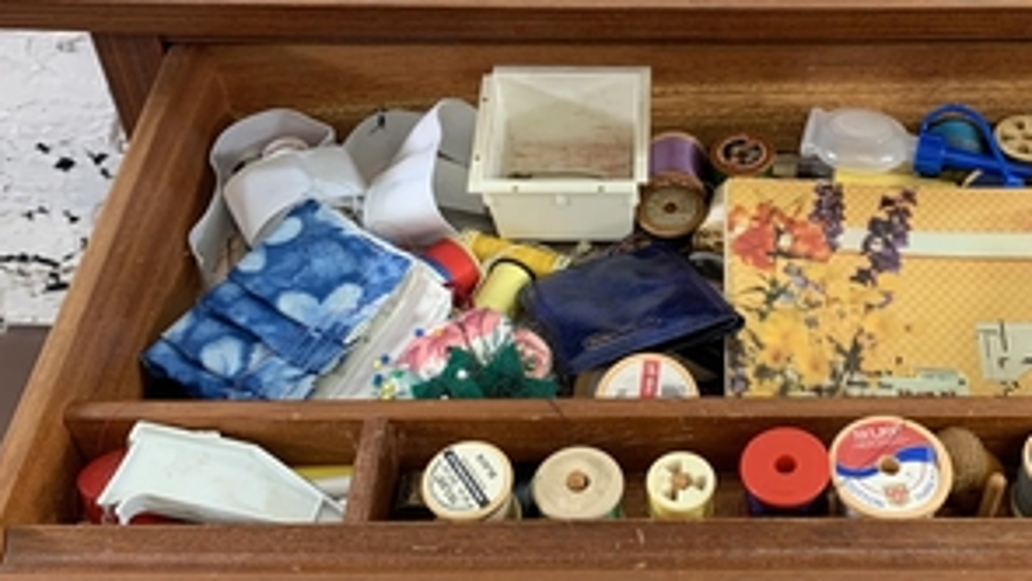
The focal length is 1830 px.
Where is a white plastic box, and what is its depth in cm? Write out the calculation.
Location: (561, 148)
Edge pixels: (502, 232), (627, 68)
Size in pixels = √((627 − 502)² + (232 − 68)²) = 206 px
Actual size ≈ 9.0 cm
Depth = focal length × actual size ÷ size in pixels = 1830 × 9.0 ÷ 206 = 80.0 cm
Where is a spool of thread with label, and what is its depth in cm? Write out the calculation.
Location: (890, 470)
Edge pixels: (830, 453), (949, 484)
Size in pixels = √((949 − 830)² + (484 − 453)²) = 123 px
Actual size ≈ 4.2 cm
Depth = focal length × actual size ÷ size in pixels = 1830 × 4.2 ÷ 123 = 62.5 cm
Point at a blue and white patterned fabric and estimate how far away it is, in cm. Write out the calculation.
Location: (281, 313)
Edge pixels: (176, 386), (383, 243)
Size in pixels = √((383 − 176)² + (386 − 243)²) = 252 px
Actual size ≈ 10.1 cm
Depth = focal length × actual size ÷ size in pixels = 1830 × 10.1 ÷ 252 = 73.3 cm
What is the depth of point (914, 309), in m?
0.76
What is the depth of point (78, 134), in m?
1.09
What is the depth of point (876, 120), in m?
0.81
